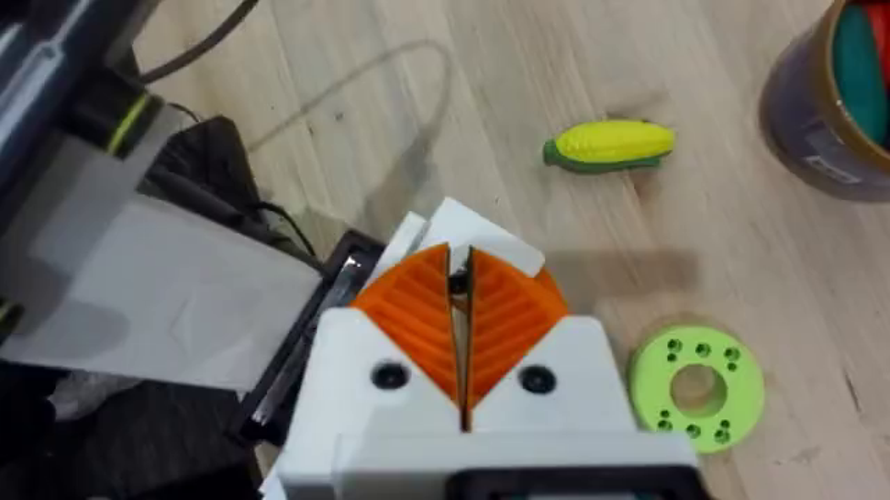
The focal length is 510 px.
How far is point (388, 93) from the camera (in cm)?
40.9
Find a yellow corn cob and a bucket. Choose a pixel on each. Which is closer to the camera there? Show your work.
Yellow corn cob: pixel (612, 142), depth ≈ 34.8 cm
Bucket: pixel (819, 111), depth ≈ 28.6 cm
Comparison: 28.6 < 34.8
Closer: bucket
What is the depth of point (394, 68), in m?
0.409
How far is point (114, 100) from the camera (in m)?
0.125
